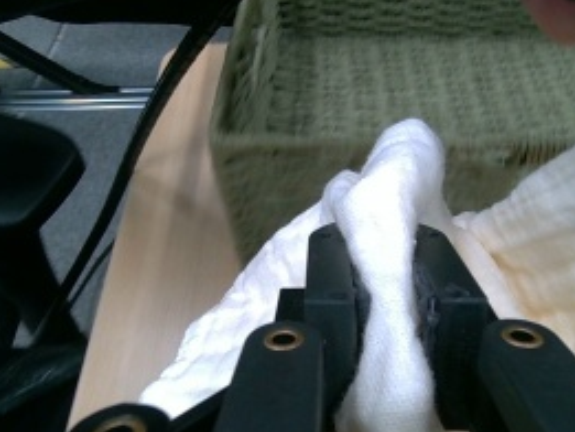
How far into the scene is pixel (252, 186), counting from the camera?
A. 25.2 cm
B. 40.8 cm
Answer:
A.
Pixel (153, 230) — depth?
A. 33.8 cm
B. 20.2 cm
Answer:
A.
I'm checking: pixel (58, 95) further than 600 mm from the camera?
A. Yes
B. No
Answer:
A.
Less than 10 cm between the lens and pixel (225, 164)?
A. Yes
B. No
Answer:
B.
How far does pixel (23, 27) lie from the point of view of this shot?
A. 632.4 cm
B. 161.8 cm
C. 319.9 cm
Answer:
B.
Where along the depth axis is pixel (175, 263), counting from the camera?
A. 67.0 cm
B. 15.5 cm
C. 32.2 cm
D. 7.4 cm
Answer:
C.
